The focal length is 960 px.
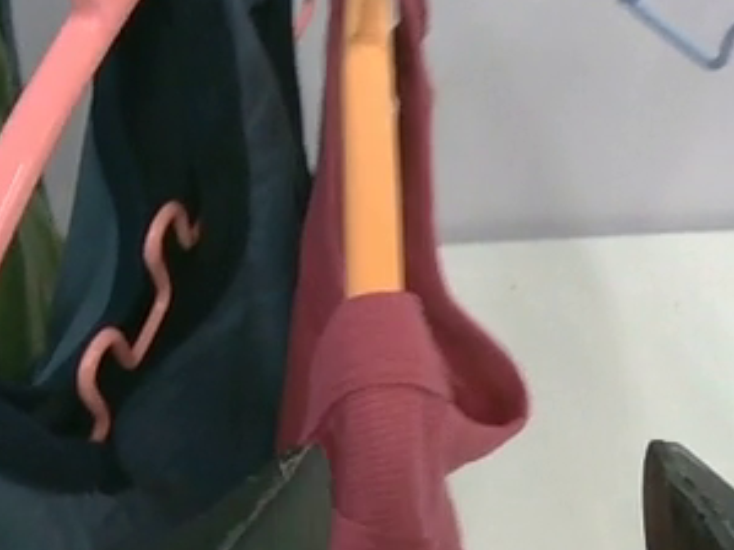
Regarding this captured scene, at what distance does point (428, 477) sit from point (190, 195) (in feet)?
0.511

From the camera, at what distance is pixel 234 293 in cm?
34.8

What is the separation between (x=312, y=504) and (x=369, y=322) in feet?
0.206

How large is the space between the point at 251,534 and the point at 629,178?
712 mm

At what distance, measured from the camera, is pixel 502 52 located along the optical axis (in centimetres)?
65.2

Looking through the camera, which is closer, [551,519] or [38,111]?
[38,111]

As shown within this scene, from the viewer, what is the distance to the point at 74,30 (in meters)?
0.226

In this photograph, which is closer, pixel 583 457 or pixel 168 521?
pixel 168 521

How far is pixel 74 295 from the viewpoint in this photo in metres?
0.317

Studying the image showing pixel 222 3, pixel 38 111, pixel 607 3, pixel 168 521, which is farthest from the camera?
pixel 607 3

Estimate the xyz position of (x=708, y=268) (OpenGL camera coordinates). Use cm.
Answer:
(29.5, 0.6, -80.4)

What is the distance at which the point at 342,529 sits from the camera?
0.180 m

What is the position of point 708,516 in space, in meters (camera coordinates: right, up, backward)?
(0.039, -0.028, -0.104)

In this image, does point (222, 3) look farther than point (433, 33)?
No

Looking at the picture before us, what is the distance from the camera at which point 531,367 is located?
2.418ft

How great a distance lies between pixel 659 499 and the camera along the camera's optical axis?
129 mm

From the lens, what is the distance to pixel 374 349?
0.191 m

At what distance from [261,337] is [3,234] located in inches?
6.79

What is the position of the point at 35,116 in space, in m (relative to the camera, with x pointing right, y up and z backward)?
(-0.069, 0.033, -0.213)

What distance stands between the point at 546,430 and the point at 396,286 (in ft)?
1.743

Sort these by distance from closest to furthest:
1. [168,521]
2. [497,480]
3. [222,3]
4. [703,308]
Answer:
1. [222,3]
2. [168,521]
3. [497,480]
4. [703,308]

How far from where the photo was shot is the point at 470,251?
2.621ft
